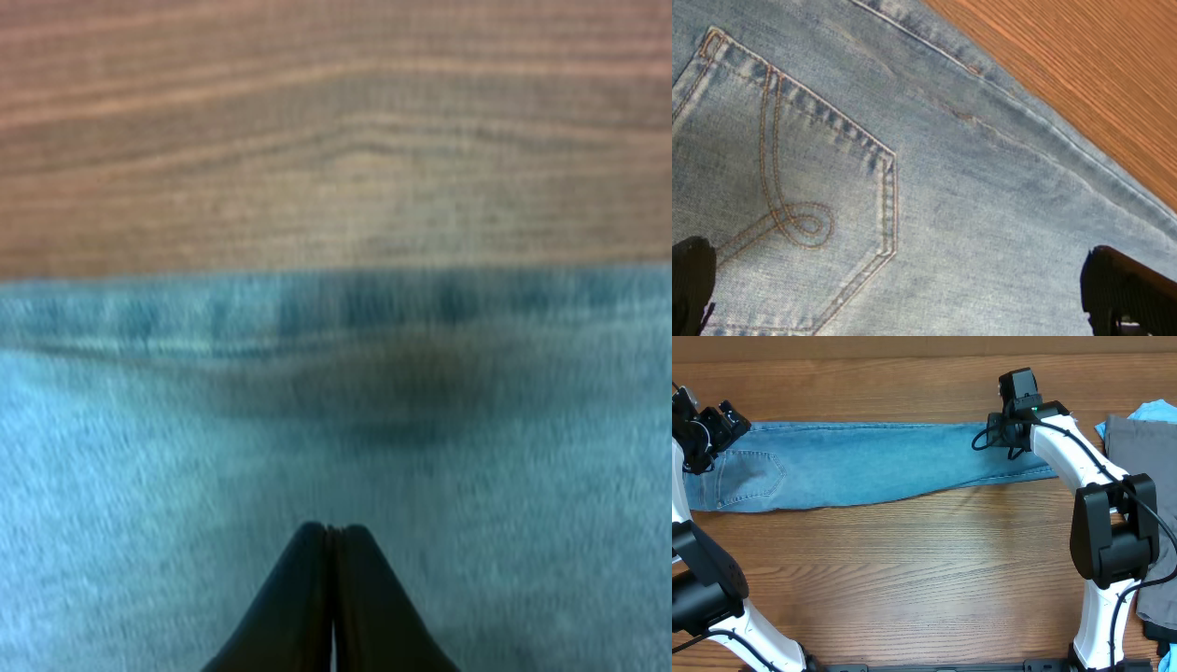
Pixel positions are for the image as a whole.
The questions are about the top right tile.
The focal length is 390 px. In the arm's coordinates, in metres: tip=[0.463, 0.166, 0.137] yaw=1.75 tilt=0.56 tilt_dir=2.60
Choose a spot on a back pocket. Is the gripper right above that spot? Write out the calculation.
Back pocket: at (756, 168)
Spot straight below the gripper: (806, 166)
Gap right in the picture ≈ -0.027 m
Gap up in the picture ≈ 0.000 m
Picture right, in the arm's axes = (cos(yaw), sin(yaw)) = (cos(1.75), sin(1.75)) = (-0.178, 0.984)
Picture up, in the arm's axes = (-sin(yaw), cos(yaw)) = (-0.984, -0.178)
Move = gap right × picture right + gap up × picture up = -0.027 × (-0.178, 0.984) + 0.000 × (-0.984, -0.178) = (0.005, -0.027) m
Goal = tip + move = (0.463, 0.166) + (0.005, -0.027) = (0.468, 0.139) m
Length of the move = √(0.005² + (-0.027)²) = 0.027 m
Lined up (within 0.02 m)? 0.027 ≥ 0.02, so no
